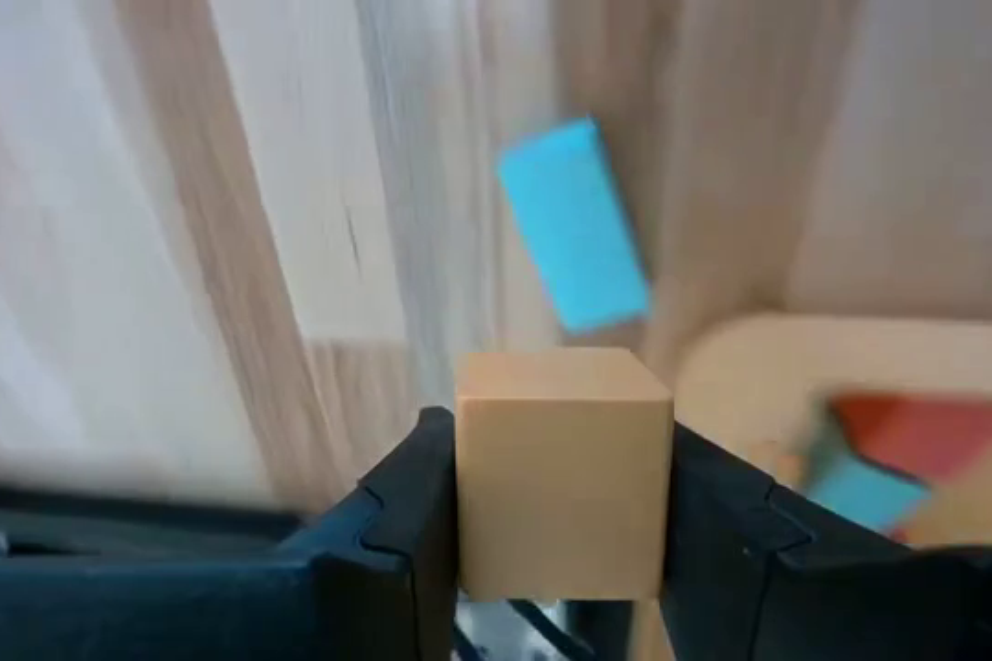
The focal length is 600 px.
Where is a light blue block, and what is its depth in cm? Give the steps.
Position in the image: (553, 168)
Edge pixels: (525, 245), (623, 213)
Apparent size = sqrt((623 - 525)^2 + (245 - 213)^2) = 103 px
True size ≈ 3.0 cm
Depth = focal length * true size / apparent size = 600 * 3.0 / 103 = 17.5 cm
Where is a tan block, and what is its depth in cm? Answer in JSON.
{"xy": [563, 415], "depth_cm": 7.7}
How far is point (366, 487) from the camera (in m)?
0.073
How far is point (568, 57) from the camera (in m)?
0.163
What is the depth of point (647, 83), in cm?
16.4
